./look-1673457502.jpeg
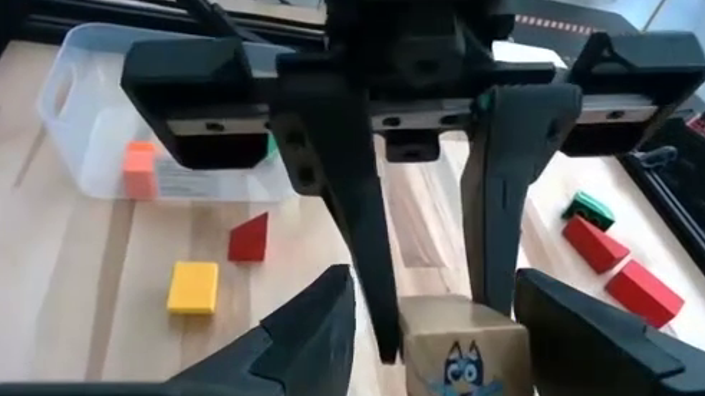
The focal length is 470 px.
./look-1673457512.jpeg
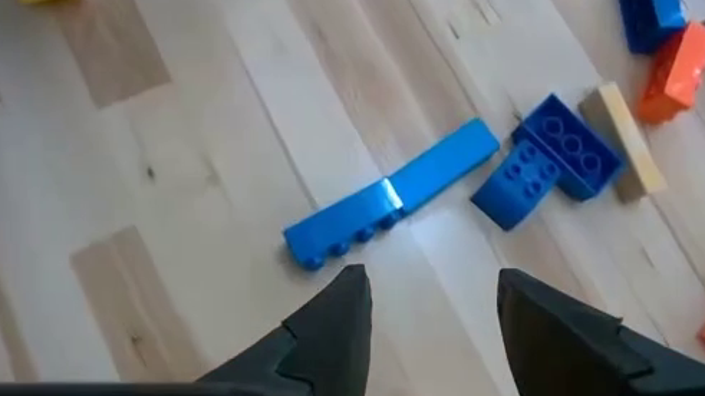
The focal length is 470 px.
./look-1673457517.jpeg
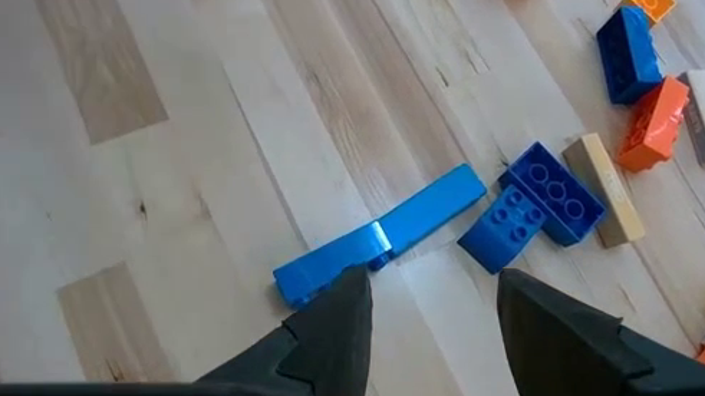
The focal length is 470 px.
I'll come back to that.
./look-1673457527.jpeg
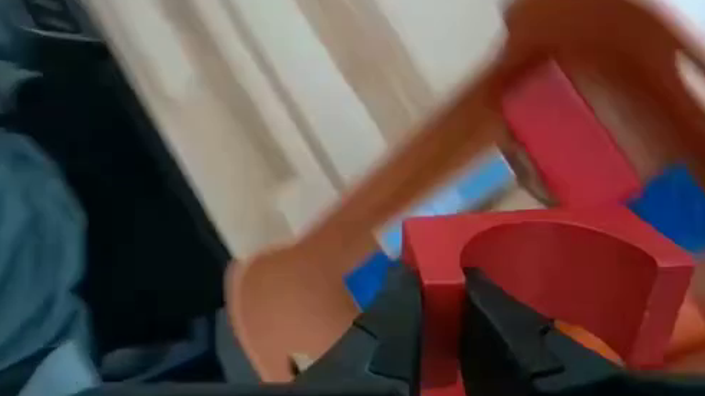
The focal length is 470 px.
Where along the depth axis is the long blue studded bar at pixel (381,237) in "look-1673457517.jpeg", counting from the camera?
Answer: 27.5 cm
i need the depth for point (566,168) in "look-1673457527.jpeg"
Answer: 18.3 cm
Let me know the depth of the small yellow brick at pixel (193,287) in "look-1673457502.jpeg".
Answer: 33.5 cm
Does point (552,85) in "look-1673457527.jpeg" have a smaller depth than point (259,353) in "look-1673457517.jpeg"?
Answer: no
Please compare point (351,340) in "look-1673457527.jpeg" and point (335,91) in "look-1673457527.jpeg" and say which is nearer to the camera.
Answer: point (351,340) in "look-1673457527.jpeg"
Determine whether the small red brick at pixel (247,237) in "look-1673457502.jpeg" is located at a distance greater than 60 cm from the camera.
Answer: no
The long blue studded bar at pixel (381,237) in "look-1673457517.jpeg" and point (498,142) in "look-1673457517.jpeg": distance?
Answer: 11.6 cm
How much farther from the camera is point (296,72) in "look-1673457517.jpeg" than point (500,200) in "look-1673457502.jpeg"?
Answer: 18.8 cm
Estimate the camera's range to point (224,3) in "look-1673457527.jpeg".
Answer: 30.6 cm
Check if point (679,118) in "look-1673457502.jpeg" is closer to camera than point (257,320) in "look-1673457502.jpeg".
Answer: no
